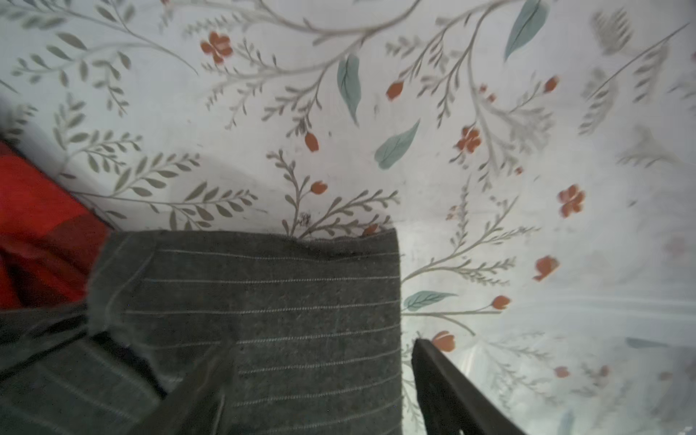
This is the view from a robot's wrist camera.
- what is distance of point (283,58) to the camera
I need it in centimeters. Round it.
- 12 cm
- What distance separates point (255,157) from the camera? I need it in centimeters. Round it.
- 13 cm
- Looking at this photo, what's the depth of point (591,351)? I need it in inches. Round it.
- 6 in
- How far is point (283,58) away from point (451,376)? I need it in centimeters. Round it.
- 14 cm
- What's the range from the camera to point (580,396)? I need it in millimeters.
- 146 mm
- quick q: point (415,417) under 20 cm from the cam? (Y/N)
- Y
